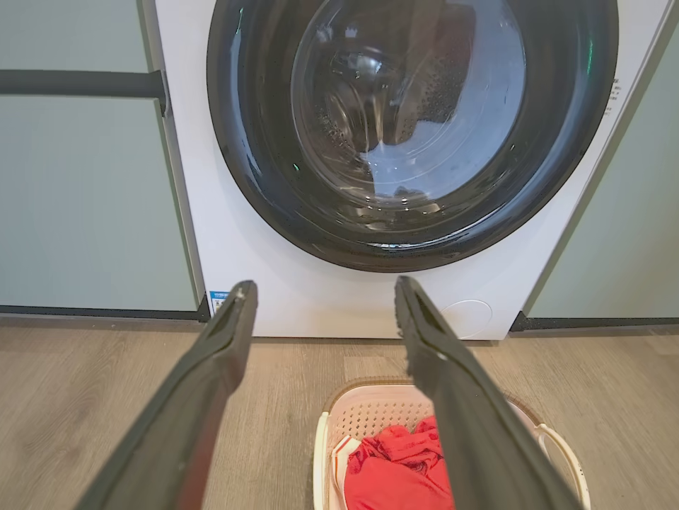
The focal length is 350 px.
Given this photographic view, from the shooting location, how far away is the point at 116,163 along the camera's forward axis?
18.51 inches

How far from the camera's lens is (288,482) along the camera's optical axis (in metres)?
0.512

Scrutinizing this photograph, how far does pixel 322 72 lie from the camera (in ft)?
1.400

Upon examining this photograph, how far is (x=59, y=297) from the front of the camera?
622 mm

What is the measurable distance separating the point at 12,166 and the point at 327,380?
1.973ft

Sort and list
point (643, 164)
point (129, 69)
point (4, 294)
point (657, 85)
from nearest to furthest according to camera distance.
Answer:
point (129, 69) → point (657, 85) → point (643, 164) → point (4, 294)

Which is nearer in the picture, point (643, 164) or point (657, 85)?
point (657, 85)

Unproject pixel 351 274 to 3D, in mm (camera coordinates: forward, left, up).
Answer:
(599, -21, -33)

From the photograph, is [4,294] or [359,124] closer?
[359,124]

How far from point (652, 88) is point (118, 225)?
31.65 inches

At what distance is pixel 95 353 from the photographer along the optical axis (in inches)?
26.34

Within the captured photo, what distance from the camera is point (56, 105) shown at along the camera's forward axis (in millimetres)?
419

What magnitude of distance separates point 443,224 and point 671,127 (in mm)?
370

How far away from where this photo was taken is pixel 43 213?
0.511 m

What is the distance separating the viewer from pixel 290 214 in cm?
49.5

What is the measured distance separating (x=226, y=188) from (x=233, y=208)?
0.033 m

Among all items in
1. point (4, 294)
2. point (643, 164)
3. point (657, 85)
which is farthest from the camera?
point (4, 294)

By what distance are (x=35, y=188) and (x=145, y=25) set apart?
29.9 centimetres

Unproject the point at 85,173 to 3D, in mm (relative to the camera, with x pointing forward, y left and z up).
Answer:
(477, 361, 115)

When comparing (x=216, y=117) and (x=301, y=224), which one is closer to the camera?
(x=216, y=117)

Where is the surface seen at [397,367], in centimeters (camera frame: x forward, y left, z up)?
(69.7, -11.5, -22.3)

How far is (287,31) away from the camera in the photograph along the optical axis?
0.375 metres

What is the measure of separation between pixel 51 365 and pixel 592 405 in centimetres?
103.3
